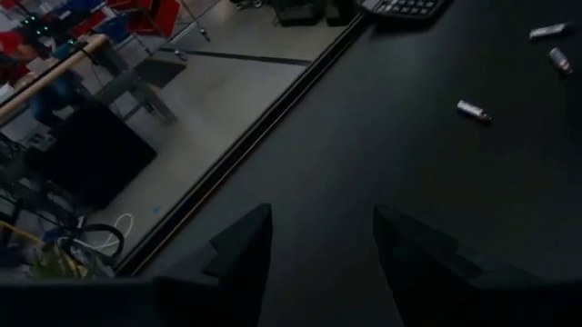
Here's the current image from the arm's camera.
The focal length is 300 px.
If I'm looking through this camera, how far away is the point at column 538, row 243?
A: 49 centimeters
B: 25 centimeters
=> B
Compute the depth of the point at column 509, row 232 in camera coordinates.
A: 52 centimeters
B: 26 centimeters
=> B
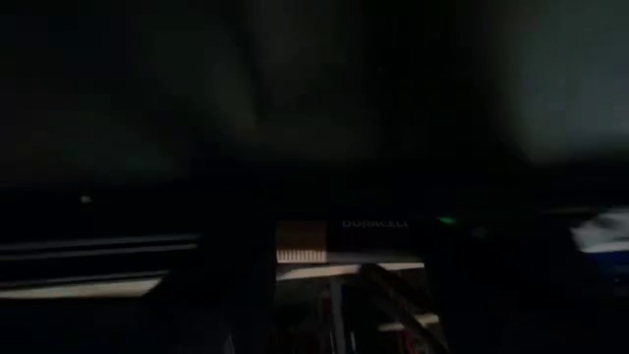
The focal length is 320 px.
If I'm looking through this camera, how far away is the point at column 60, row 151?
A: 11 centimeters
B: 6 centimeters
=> A
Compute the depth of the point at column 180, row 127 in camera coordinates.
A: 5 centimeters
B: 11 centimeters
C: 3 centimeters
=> B
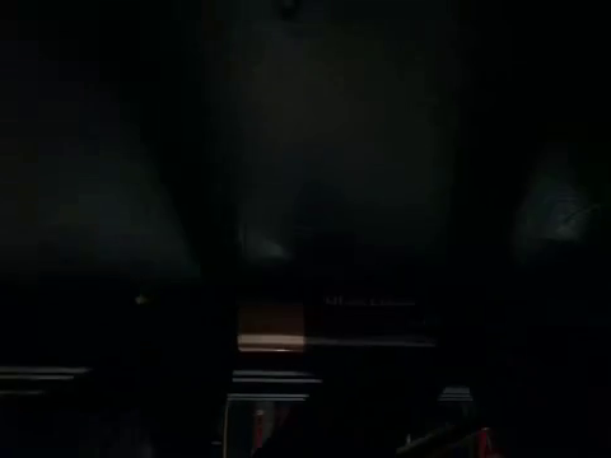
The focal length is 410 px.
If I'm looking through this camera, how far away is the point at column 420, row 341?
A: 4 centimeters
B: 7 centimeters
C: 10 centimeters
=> C
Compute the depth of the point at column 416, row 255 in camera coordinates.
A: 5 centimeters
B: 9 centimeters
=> B
